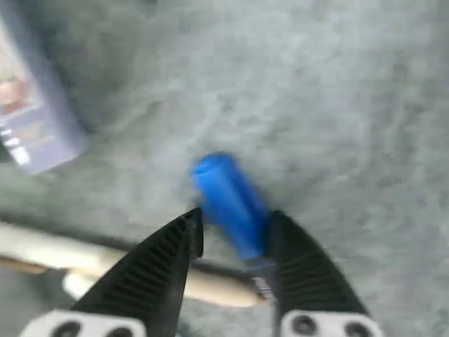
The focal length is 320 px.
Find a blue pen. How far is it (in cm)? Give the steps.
Position in the image: (229, 194)
Opposite edges: (227, 234), (265, 207)
Span in pixels = √((265 - 227)² + (234 - 207)²) = 47 px
Real span ≈ 1.7 cm
Distance = focal length × real span / span in pixels = 320 × 1.7 / 47 = 11.6 cm
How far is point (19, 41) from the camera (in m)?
0.088
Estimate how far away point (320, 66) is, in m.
0.100
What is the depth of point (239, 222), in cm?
11.0
